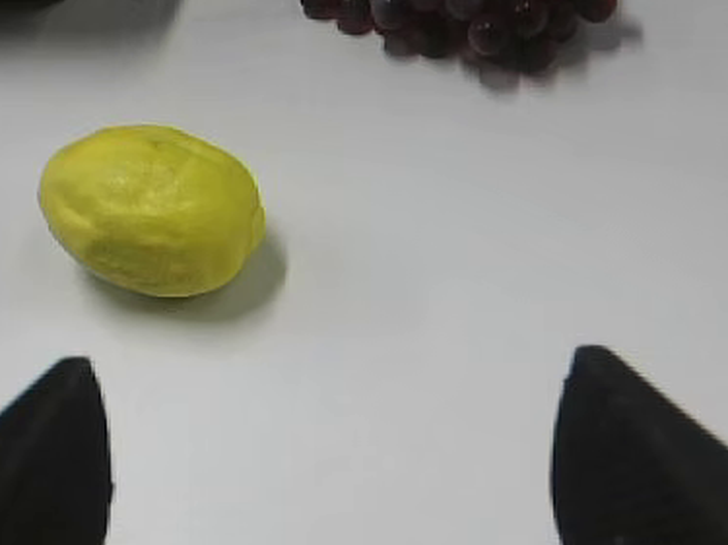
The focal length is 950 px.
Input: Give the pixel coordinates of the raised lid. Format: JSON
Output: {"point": null}
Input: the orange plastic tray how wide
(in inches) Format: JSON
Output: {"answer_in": null}
